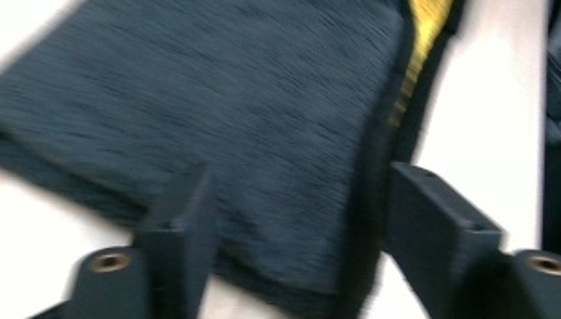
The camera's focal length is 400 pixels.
* **pixel [410, 86] to pixel [142, 161] depth separation:** 50 millimetres
* **pixel [64, 126] depth (from camera):** 143 millimetres
* **pixel [425, 62] z-depth:** 200 millimetres
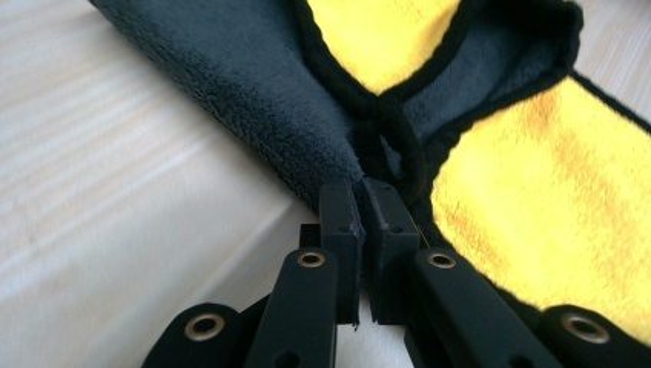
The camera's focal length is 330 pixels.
* **pixel [76, 345] depth (from camera):** 89 millimetres
* **pixel [446, 42] z-depth:** 169 millimetres
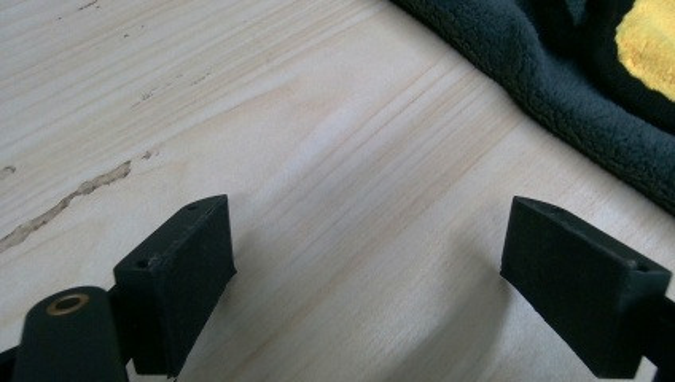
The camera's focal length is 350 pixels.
* **pixel [239, 323] depth (from camera):** 95 millimetres
* **pixel [88, 277] z-depth:** 99 millimetres
